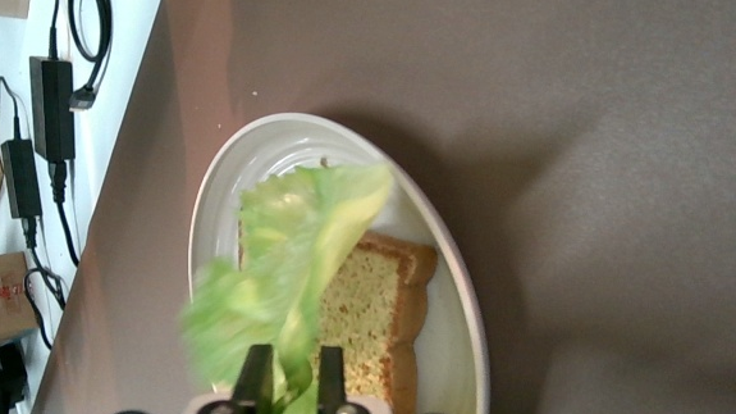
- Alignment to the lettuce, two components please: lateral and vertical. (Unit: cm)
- Right by 0.2 cm and up by 4.9 cm
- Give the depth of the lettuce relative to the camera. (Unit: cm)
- Approx. 18.8 cm
